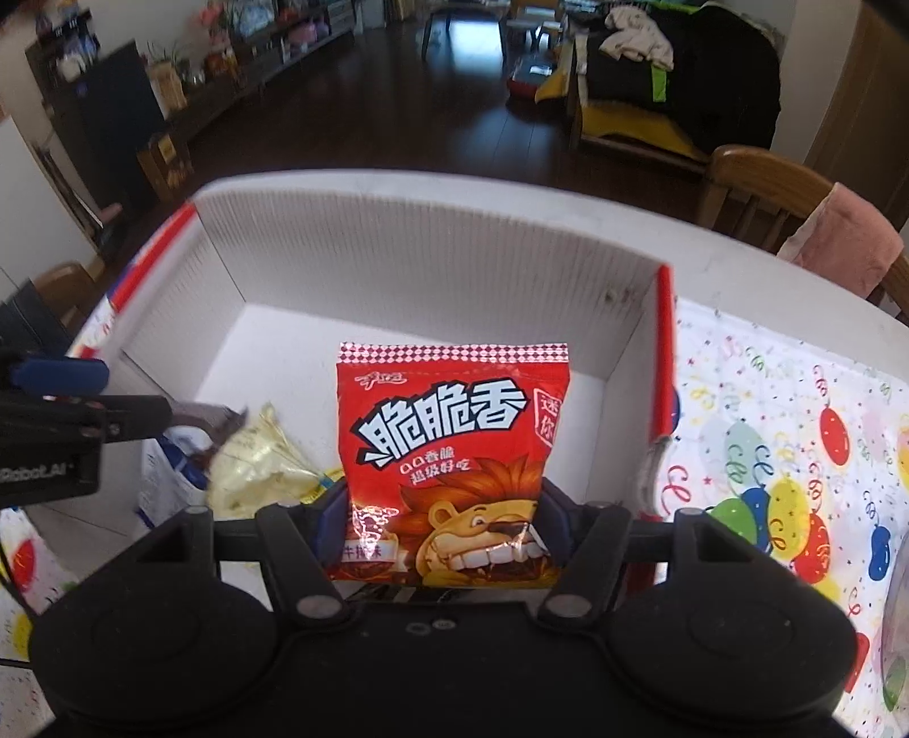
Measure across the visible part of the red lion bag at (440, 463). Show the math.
True size ≈ 6.2 cm
Opposite edges: (342, 461), (543, 466)
Size in pixels = √((543 - 342)² + (466 - 461)²) = 201 px
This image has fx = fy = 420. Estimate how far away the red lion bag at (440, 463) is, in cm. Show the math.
Depth = focal length × true size / size in pixels = 420 × 6.2 / 201 = 13.0 cm
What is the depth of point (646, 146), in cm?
143.5
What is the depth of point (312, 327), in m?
0.292
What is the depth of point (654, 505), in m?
0.126
